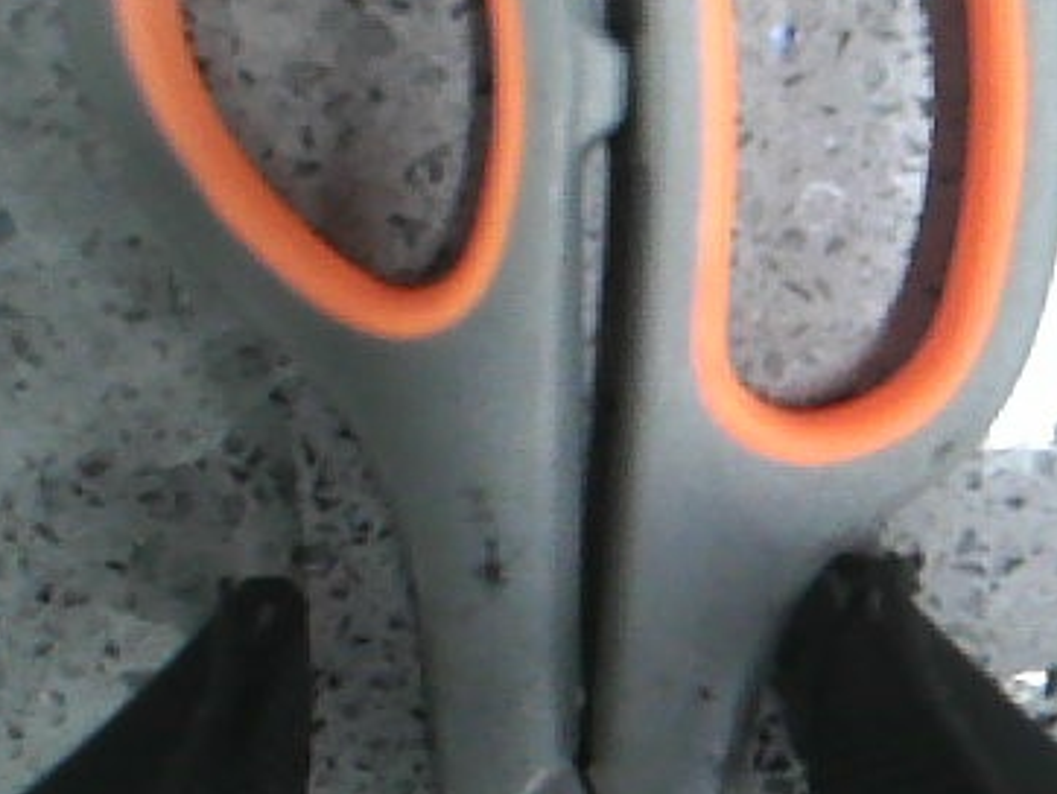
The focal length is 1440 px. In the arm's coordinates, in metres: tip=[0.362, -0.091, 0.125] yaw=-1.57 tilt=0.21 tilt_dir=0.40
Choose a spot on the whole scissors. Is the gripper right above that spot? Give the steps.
Whole scissors: pixel (693, 518)
Going straight down, the gripper lands at: (571, 672)
Gap right in the image ≈ 0.009 m
Gap up in the image ≈ 0.013 m
Image right, in the arm's axes = (cos(yaw), sin(yaw)) = (cos(-1.57), sin(-1.57)) = (0.001, -1.000)
Image up, in the arm's axes = (-sin(yaw), cos(yaw)) = (1.000, 0.001)
Move = gap right × image right + gap up × image up = 0.009 × (0.001, -1.000) + 0.013 × (1.000, 0.001) = (0.013, -0.009) m
Goal = tip + move = (0.362, -0.091) + (0.013, -0.009) = (0.375, -0.100) m
Length of the move = √(0.013² + (-0.009)²) = 0.016 m
Lined up (within 0.02 m)? 0.016 < 0.02, so yes
